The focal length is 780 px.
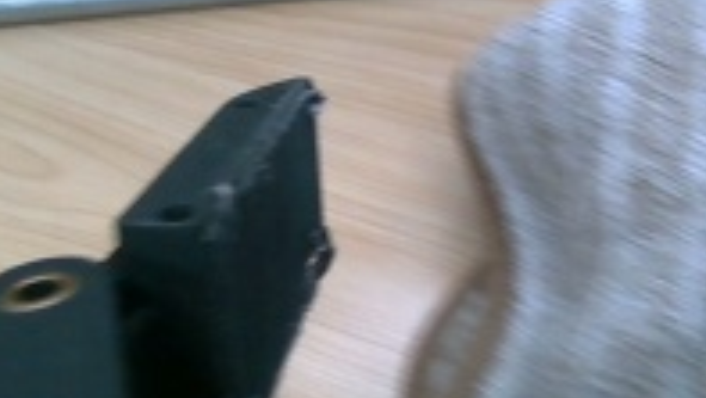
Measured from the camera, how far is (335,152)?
0.218 metres

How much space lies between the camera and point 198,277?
0.072m

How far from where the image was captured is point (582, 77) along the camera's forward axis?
135 millimetres

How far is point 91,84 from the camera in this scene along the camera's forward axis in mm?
240

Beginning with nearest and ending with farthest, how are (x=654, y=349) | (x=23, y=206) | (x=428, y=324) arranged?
(x=654, y=349)
(x=428, y=324)
(x=23, y=206)

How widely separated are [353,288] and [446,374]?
0.032 meters

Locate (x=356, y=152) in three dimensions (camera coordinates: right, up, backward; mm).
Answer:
(2, 13, -217)

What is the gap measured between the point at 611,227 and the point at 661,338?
0.020 metres

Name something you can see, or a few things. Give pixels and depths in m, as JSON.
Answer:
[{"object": "grey knitted cloth", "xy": [664, 270], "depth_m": 0.120}, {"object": "wooden table", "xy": [1, 123], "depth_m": 0.232}]

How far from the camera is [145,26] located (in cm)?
25.5

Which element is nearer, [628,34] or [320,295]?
[628,34]

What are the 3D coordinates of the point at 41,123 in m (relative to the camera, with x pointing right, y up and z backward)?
(-0.084, 0.022, -0.231)

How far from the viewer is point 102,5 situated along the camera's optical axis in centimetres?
25.9

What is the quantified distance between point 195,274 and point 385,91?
0.165 m

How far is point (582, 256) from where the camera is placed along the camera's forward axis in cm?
13.7

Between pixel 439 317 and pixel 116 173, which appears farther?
pixel 116 173

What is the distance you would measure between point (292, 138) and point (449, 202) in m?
0.119

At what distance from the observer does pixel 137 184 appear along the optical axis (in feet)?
0.706
